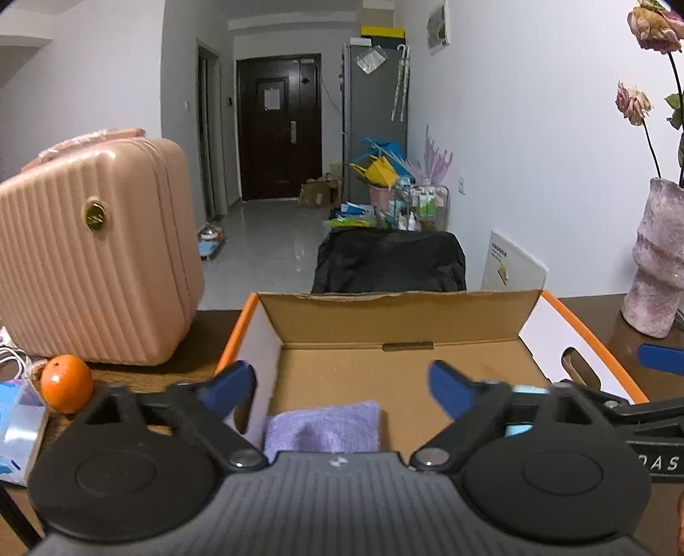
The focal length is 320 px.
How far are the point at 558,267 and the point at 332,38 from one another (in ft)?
13.99

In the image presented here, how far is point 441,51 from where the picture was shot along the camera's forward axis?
154.0 centimetres

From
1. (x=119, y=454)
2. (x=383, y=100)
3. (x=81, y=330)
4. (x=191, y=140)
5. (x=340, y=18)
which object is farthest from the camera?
(x=340, y=18)

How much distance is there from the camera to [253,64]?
139.21 inches

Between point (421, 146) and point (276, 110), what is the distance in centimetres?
264.6

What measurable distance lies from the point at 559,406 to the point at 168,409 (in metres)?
0.12

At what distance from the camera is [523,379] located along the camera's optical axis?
0.956 ft

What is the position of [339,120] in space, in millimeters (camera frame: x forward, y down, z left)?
(4037, -2308, 15)

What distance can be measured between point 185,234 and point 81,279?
130 mm

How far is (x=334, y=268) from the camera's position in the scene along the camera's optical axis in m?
1.08

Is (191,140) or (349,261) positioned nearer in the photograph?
(349,261)

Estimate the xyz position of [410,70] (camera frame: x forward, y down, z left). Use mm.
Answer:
(2209, -1822, -593)

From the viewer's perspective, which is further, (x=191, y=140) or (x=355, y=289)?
(x=191, y=140)

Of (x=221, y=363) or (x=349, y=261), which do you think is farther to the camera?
(x=349, y=261)

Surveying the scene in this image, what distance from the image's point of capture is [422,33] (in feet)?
5.81

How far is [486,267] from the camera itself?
1.35 meters

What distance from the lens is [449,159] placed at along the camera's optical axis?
1.72 m

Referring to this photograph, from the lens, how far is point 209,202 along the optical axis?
3256 millimetres

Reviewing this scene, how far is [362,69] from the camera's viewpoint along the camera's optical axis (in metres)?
2.27

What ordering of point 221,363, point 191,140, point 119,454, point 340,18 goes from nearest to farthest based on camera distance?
1. point 119,454
2. point 221,363
3. point 191,140
4. point 340,18

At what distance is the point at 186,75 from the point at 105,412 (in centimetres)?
320.8

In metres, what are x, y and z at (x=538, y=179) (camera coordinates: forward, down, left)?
(0.932, -0.377, -0.702)

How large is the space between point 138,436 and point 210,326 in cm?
34.5
